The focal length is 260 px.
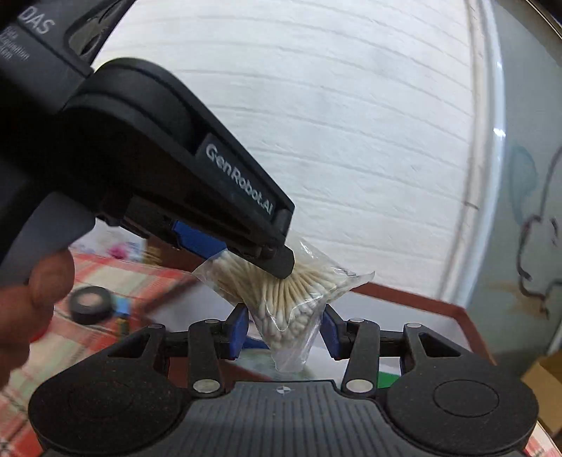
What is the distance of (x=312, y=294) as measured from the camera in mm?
132

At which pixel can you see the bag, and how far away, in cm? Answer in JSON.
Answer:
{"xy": [281, 299], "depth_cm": 13.1}

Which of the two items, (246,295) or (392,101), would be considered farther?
(392,101)

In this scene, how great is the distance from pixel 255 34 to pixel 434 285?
2.388 ft

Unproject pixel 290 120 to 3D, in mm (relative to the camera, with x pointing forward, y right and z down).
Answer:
(477, 10, -250)

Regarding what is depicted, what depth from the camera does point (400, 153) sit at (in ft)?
1.64

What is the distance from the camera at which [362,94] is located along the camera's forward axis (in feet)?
1.53

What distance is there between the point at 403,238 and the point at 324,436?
569 mm

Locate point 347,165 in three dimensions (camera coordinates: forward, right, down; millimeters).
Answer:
(503, 125, -166)

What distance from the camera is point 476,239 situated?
517 mm

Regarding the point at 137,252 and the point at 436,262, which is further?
the point at 436,262

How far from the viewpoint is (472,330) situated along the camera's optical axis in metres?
0.22

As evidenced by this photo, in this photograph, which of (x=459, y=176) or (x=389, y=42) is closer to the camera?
(x=389, y=42)

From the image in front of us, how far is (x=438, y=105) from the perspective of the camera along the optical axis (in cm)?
47.2

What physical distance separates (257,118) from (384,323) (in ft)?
1.41

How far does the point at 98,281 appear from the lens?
34.8cm

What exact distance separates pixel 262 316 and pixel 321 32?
592mm

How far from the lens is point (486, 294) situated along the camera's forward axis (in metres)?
0.57
